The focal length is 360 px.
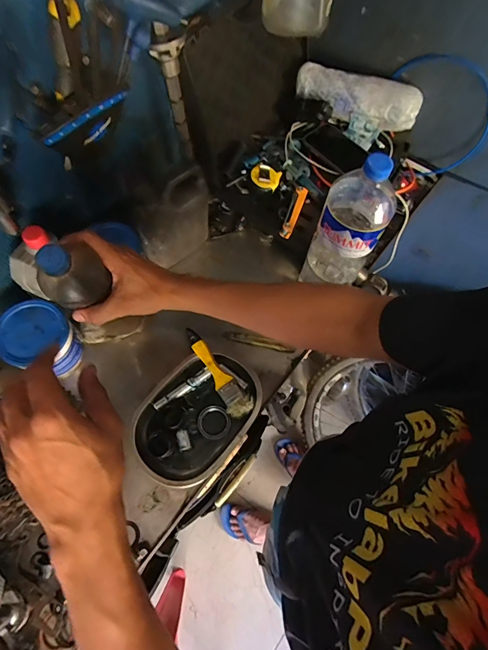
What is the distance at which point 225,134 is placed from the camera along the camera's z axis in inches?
28.11

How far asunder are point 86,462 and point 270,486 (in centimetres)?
117.6

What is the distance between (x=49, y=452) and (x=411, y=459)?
291 millimetres

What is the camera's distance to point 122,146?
0.60 m

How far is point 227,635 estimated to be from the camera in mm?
1148

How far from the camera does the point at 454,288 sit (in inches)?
39.81

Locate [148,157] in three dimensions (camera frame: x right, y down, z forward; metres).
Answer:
(-0.171, -0.301, 0.644)

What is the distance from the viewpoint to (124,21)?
1.326 feet

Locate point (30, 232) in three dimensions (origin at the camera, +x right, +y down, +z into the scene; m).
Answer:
(-0.293, -0.128, 0.494)

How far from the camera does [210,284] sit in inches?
17.61

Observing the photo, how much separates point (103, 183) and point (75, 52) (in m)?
0.25

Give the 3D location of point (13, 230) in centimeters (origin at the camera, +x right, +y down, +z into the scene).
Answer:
(-31.6, -12.9, 49.1)

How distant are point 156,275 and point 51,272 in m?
0.12

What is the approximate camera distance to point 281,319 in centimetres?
43.0

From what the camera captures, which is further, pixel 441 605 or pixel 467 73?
pixel 467 73

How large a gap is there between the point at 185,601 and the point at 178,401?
3.219ft

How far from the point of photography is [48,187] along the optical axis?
52.6 centimetres

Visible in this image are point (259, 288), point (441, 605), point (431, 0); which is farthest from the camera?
point (431, 0)

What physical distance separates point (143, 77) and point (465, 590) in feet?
2.16

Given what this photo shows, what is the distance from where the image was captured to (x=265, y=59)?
0.69 metres

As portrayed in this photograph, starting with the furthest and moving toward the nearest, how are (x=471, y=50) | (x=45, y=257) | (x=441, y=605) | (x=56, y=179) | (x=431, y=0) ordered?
(x=471, y=50) → (x=431, y=0) → (x=56, y=179) → (x=45, y=257) → (x=441, y=605)

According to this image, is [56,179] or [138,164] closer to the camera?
[56,179]
